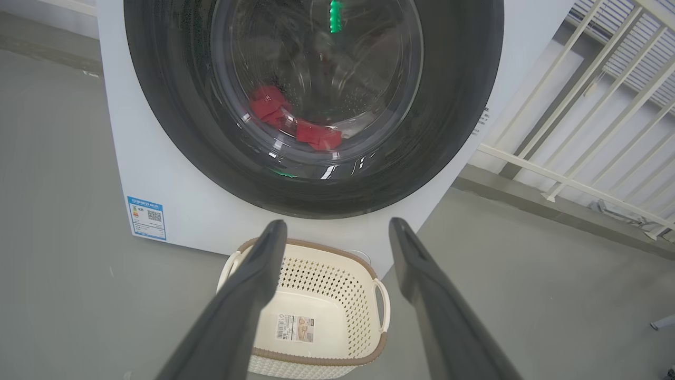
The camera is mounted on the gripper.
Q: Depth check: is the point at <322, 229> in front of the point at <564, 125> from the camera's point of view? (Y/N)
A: Y
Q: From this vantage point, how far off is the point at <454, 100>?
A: about 370mm
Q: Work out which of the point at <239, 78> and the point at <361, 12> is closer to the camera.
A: the point at <361, 12>
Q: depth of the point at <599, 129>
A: about 1272mm
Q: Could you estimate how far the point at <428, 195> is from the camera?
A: about 510mm
